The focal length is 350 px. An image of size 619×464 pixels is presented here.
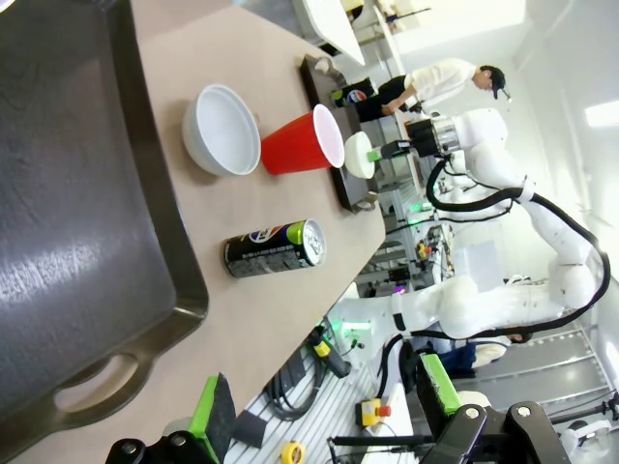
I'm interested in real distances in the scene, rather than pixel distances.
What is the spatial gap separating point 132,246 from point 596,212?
439.4 centimetres

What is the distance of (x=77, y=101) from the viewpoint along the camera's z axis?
0.884 ft

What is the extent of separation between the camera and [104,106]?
0.300 meters

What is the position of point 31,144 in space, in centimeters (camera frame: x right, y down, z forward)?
(-22.5, -7.9, 22.3)

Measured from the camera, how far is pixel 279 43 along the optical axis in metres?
0.705

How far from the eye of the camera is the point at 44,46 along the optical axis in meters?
0.227

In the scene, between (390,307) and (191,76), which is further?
(390,307)

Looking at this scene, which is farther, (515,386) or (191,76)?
(515,386)

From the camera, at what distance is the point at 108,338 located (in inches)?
10.73

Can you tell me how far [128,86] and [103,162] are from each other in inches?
3.43

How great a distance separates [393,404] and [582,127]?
143.08 inches

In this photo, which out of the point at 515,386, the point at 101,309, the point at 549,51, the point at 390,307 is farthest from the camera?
the point at 515,386

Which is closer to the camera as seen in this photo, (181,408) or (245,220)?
(181,408)

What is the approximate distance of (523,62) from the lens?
10.971 ft

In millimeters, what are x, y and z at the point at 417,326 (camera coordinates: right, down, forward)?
(347, 260, 994)

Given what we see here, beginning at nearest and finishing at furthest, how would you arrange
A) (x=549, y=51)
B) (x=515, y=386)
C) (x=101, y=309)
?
(x=101, y=309) < (x=549, y=51) < (x=515, y=386)

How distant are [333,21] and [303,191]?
0.909 m

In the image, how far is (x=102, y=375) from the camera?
0.256 m

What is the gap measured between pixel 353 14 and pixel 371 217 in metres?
2.724

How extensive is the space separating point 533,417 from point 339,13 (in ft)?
5.304

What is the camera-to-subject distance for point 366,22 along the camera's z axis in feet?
9.888

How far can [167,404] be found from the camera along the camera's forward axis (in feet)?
1.032

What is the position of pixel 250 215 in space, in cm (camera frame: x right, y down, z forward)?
(-7.5, -3.6, 51.1)
